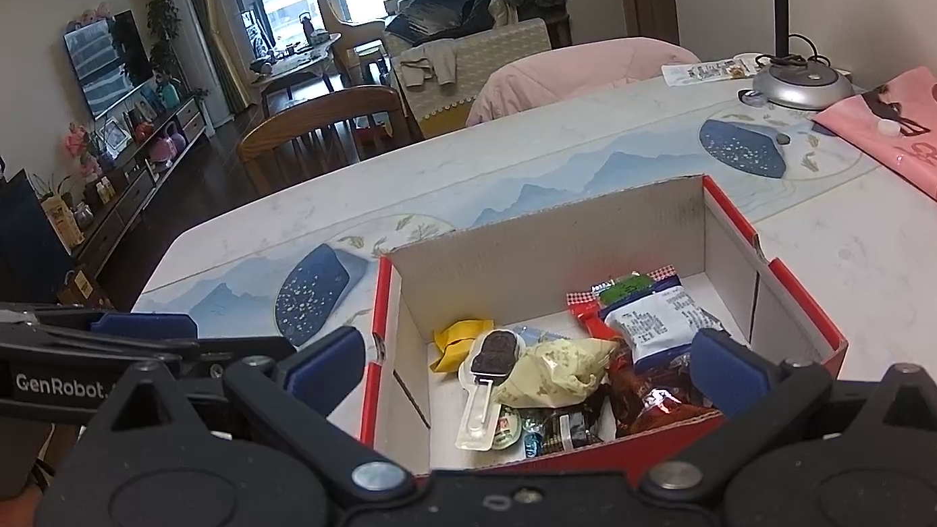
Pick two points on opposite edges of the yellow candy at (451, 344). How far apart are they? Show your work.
Physical span ≈ 5.9 cm
Opposite edges: (430, 370), (474, 319)
Span in the image = sqrt((474 - 430)^2 + (370 - 319)^2) = 67 px
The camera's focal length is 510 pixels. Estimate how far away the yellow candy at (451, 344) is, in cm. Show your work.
Distance from the camera = focal length * physical span / span in the image = 510 * 5.9 / 67 = 44.9 cm
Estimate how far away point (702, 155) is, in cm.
64.4
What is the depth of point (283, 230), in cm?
69.7
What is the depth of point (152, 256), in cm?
228.9
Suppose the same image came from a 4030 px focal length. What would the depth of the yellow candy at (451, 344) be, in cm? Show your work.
Distance from the camera = focal length * physical span / span in the image = 4030 * 5.9 / 67 = 354.9 cm
